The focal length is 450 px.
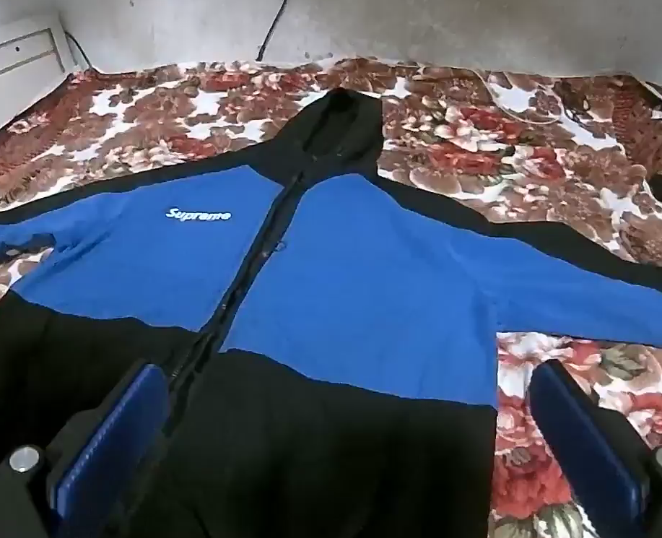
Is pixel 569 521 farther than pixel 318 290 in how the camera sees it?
No

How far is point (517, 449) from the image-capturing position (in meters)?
0.32

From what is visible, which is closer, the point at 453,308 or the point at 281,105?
the point at 453,308

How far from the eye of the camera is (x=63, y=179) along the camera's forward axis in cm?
72.9

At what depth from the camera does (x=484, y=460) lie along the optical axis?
0.30 m

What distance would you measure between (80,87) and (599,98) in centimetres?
147.2

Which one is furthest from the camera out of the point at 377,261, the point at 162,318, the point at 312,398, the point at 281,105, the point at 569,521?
the point at 281,105

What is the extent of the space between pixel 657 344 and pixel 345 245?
39.3 cm

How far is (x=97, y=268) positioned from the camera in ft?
1.64

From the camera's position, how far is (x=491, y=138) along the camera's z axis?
0.84 meters

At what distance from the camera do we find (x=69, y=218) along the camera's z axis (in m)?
0.58

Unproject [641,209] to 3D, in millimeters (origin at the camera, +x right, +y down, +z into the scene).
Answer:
(564, -100, 657)

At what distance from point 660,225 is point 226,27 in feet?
3.86

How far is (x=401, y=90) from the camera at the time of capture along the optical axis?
985 mm

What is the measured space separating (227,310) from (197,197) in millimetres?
261

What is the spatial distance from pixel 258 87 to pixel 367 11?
13.59 inches

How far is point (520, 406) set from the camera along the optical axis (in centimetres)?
35.6

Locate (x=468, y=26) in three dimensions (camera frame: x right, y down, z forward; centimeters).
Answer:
(34.2, -60.6, 95.3)

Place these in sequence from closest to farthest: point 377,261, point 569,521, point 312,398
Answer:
1. point 569,521
2. point 312,398
3. point 377,261

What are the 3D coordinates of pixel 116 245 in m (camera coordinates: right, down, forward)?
(-0.284, -0.027, 0.537)

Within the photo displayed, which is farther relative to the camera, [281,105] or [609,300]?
[281,105]

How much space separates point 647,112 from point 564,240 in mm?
647

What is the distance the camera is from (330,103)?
78.4 cm
